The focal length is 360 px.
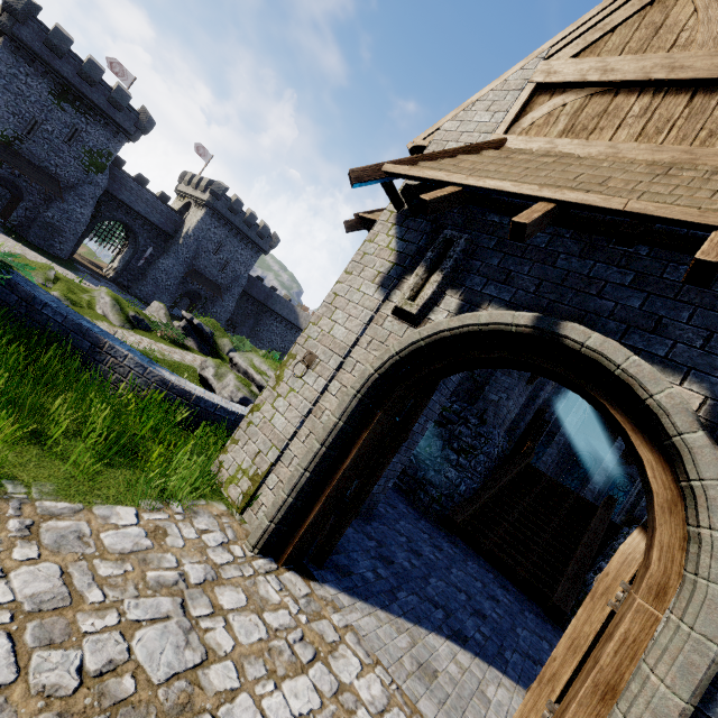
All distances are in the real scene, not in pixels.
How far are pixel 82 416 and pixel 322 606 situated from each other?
3595 millimetres

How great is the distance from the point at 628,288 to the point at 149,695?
5.01 metres

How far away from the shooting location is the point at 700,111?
150 inches

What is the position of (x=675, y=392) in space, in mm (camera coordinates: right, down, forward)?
(2536, 265, 2873)

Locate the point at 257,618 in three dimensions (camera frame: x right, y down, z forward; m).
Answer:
(-0.95, 2.43, 3.37)

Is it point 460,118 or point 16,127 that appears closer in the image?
point 460,118

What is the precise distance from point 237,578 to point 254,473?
136cm

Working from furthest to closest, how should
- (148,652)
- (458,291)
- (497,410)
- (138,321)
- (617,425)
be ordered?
(138,321) > (497,410) > (458,291) > (617,425) > (148,652)

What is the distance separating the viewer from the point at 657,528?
2838 millimetres

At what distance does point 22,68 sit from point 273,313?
3536 cm

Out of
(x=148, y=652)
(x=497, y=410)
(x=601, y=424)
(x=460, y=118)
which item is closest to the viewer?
(x=148, y=652)

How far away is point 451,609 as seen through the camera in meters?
6.00

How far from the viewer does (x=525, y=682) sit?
5.28 metres

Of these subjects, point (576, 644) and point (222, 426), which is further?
point (222, 426)

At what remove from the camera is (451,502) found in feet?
35.8

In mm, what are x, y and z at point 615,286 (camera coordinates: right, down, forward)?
(2541, -717, 3559)

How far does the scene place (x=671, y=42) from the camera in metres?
4.27

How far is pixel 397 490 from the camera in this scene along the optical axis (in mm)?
11523

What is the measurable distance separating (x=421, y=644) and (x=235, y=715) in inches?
113

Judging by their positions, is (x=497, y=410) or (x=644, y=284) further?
(x=497, y=410)

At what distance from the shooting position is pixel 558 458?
2806 cm

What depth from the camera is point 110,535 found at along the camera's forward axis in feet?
10.6

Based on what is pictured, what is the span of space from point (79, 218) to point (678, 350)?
4751 cm
